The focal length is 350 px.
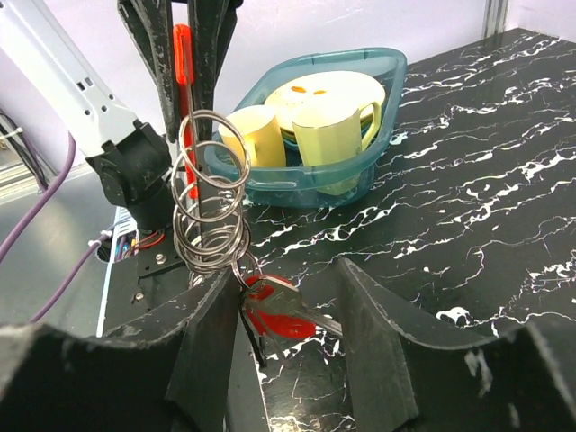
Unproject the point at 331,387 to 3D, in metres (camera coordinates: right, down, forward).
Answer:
(0.035, 0.145, 0.303)

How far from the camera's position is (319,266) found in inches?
15.83

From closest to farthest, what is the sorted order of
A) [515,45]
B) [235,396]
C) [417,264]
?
1. [235,396]
2. [417,264]
3. [515,45]

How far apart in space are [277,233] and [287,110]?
0.829 ft

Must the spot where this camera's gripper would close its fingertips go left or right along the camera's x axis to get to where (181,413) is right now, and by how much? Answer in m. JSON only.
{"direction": "left", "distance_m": 0.021}

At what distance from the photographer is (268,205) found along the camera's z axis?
0.50 metres

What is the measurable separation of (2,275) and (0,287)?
0.03 metres

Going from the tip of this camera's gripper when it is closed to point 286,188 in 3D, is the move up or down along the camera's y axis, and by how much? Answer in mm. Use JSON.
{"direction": "up", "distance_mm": 56}

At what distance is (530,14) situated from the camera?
0.71m

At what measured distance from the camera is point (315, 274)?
0.40m

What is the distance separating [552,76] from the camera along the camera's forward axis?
579 millimetres

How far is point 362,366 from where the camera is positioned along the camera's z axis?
97 mm

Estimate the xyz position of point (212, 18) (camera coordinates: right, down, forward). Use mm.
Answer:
(-29, -75, 130)

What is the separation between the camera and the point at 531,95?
0.55 m

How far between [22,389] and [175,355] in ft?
0.11

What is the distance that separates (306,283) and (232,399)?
0.14 meters

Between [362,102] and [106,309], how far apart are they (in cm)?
48.1

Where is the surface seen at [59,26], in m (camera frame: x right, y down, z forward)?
(-0.233, -0.194, 0.351)

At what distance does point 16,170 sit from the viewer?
79.5 centimetres

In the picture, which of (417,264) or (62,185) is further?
(62,185)

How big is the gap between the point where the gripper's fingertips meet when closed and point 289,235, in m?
0.30

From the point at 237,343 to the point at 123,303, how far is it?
16.1 cm

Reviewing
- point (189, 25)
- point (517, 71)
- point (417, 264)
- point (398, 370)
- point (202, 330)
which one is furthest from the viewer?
point (517, 71)

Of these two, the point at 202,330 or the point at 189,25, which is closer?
the point at 202,330

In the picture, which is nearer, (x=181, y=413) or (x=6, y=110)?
(x=181, y=413)

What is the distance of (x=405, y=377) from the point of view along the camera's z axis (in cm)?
6.1

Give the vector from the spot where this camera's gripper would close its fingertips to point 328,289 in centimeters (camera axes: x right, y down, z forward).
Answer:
(4.2, 5.5, 22.8)
